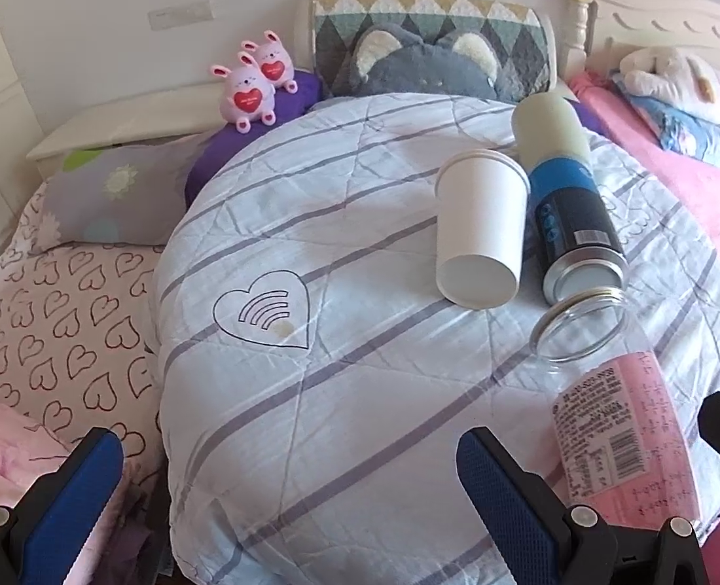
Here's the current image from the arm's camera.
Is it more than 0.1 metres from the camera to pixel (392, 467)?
yes
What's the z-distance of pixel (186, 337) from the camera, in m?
0.243 metres
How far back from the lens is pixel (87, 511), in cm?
6.9 centimetres
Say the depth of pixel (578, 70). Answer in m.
1.012 metres
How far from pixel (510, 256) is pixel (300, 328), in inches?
5.3 inches
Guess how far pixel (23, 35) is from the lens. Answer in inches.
39.9 inches
